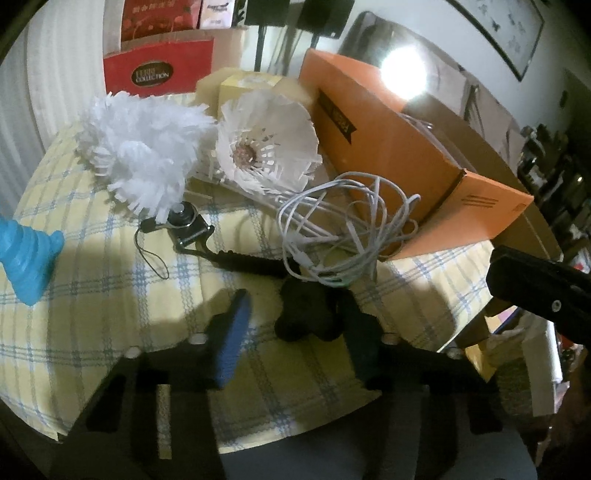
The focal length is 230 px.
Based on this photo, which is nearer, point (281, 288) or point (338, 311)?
point (338, 311)

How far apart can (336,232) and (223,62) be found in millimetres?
645

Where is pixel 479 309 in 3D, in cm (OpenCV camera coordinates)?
(18.2, 7.0, 16.0)

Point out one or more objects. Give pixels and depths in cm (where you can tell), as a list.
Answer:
- coiled white cable (347,228)
- small silver camera-like charm (186,225): 13.9 cm
- big white shuttlecock (265,143): 15.6 cm
- blue ribbed cone (25,254)
- white pompom (140,148): 11.3 cm
- black strap (251,262): 13.4 cm

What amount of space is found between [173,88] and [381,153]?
1.908ft

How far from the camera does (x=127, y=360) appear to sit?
5.6cm

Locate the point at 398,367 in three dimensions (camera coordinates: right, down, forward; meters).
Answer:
(0.035, 0.043, 0.061)

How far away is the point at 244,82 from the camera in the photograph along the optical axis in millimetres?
180

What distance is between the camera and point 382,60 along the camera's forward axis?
0.698 m

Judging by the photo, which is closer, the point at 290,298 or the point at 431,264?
the point at 290,298

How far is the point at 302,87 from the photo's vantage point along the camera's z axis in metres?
0.203

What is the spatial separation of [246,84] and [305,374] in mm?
237

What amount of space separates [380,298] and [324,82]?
22.0 centimetres

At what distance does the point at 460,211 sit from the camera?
0.405 feet

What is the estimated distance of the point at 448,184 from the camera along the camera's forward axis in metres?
0.102

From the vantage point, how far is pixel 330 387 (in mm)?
105

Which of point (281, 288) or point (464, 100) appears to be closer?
point (281, 288)

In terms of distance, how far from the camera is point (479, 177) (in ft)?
0.317
